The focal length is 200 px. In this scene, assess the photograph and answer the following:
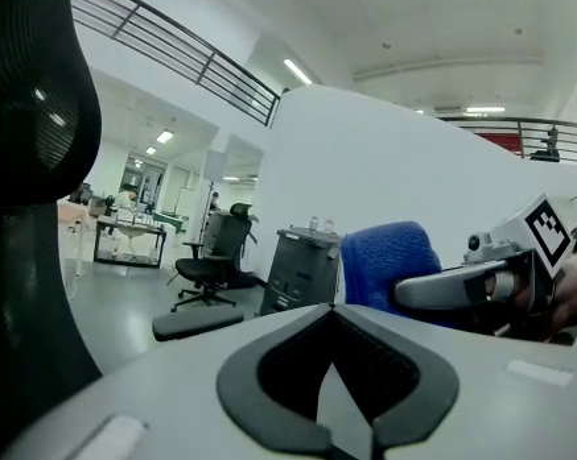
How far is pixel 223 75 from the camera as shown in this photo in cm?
302.4

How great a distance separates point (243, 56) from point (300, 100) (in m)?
1.534

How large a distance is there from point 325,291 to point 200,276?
45.78 inches

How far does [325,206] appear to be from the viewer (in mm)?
2516

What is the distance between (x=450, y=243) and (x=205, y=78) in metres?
4.188

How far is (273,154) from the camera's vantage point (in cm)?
352.0

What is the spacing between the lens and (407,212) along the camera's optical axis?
1778 millimetres

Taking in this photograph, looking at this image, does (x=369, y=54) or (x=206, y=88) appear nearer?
(x=206, y=88)

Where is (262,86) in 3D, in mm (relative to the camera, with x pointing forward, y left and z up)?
(3472, 638, 2852)

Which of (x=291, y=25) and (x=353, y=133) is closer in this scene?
(x=353, y=133)

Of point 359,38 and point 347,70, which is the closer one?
point 359,38

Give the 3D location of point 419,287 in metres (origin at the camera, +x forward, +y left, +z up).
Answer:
(0.136, -0.102, -0.049)

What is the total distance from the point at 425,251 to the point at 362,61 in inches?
259.75

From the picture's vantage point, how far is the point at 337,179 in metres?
2.441

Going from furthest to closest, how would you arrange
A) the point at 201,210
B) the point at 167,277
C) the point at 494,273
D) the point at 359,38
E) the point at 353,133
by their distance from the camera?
the point at 359,38 > the point at 201,210 > the point at 167,277 > the point at 353,133 > the point at 494,273

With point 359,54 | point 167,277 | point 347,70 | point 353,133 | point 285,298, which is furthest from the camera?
point 347,70

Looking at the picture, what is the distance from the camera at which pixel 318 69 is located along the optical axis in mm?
4209

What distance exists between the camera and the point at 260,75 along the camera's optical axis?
4.972 metres

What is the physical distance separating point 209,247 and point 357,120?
8.504 ft

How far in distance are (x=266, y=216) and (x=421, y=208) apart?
236.8 centimetres

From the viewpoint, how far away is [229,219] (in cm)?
246.2

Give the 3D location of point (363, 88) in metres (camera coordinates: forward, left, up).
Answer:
(5.240, -2.297, 4.623)

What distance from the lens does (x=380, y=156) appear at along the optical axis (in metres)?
2.043
